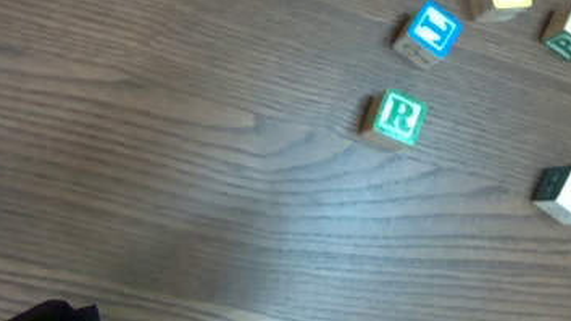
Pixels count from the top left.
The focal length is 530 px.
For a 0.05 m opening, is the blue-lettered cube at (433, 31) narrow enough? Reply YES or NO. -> YES.
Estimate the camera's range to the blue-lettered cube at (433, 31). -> 34.5 cm.
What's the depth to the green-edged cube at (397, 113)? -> 33.3 cm.
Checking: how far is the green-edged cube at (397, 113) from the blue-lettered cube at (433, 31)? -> 6.1 cm.
